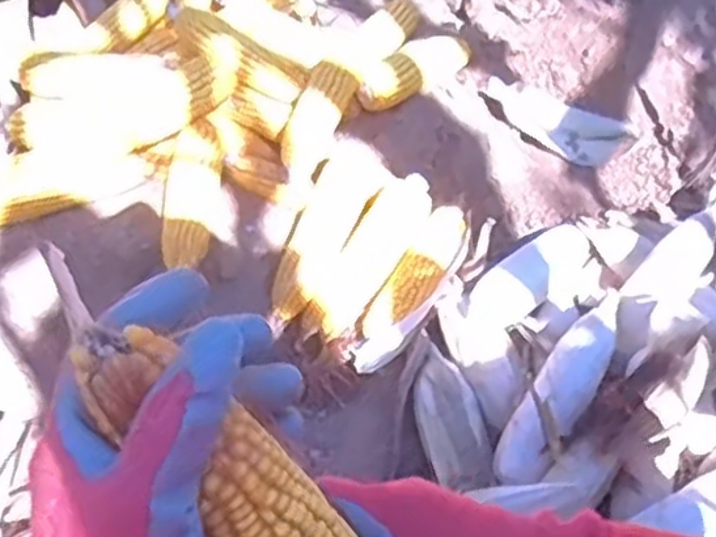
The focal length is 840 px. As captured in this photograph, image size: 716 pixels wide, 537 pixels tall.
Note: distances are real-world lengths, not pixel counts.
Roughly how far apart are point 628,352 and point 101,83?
0.657 meters

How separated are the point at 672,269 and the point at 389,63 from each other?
39.3 cm

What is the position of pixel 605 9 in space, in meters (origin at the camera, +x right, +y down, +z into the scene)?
(0.340, -0.355, 1.132)

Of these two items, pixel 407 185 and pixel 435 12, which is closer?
pixel 407 185

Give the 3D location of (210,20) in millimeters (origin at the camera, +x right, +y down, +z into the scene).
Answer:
(-169, -283, 964)

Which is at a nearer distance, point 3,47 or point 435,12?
point 3,47

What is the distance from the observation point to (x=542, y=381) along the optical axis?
2.558 feet

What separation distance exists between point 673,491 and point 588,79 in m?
0.581

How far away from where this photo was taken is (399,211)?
0.877 metres

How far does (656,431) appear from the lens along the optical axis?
72.1 centimetres

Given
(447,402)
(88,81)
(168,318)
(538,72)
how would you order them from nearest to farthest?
(168,318) → (447,402) → (88,81) → (538,72)

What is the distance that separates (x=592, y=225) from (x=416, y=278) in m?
0.218

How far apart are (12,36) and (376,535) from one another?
37.07 inches

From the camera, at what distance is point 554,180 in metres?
1.007

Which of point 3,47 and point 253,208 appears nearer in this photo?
point 253,208

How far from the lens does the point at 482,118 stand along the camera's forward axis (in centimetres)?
102.4

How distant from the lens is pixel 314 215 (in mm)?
901

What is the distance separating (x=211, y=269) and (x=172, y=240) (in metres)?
0.055

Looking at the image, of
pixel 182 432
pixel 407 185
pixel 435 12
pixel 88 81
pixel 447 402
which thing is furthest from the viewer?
pixel 435 12

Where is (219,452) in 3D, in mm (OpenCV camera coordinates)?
(-48, 64, 292)

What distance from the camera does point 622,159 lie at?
3.386 ft

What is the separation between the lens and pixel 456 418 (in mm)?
789

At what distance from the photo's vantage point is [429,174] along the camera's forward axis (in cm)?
97.7
